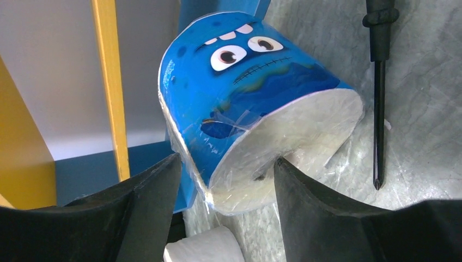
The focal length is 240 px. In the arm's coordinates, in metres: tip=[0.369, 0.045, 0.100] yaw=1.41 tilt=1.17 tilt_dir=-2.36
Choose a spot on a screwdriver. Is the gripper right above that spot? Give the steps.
Screwdriver: at (377, 93)
Spot straight below the gripper: (226, 159)
Gap right in the image: about 0.039 m
Gap up in the image: about 0.041 m
Image right, in the arm's axes = (cos(yaw), sin(yaw)) = (cos(1.41), sin(1.41)) = (0.160, 0.987)
Image up, in the arm's axes = (-sin(yaw), cos(yaw)) = (-0.987, 0.160)
Move = gap right * image right + gap up * image up = 0.039 * (0.160, 0.987) + 0.041 * (-0.987, 0.160) = (-0.034, 0.045) m
New position = tip + move = (0.369, 0.045) + (-0.034, 0.045) = (0.335, 0.090) m
Distance to move = sqrt((-0.034)^2 + 0.045^2) = 0.056 m
Lined up (within 0.02 m)? 0.056 >= 0.02, so no
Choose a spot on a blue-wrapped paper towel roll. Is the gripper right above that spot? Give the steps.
Blue-wrapped paper towel roll: at (245, 82)
Spot straight below the gripper: (226, 159)
Gap right in the image: about 0.019 m
Gap up in the image: about 0.050 m
Image right, in the arm's axes = (cos(yaw), sin(yaw)) = (cos(1.41), sin(1.41)) = (0.160, 0.987)
Image up, in the arm's axes = (-sin(yaw), cos(yaw)) = (-0.987, 0.160)
Move = gap right * image right + gap up * image up = 0.019 * (0.160, 0.987) + 0.050 * (-0.987, 0.160) = (-0.046, 0.027) m
New position = tip + move = (0.369, 0.045) + (-0.046, 0.027) = (0.323, 0.072) m
Distance to move = sqrt((-0.046)^2 + 0.027^2) = 0.053 m
Lined up (within 0.02 m)? 0.053 >= 0.02, so no
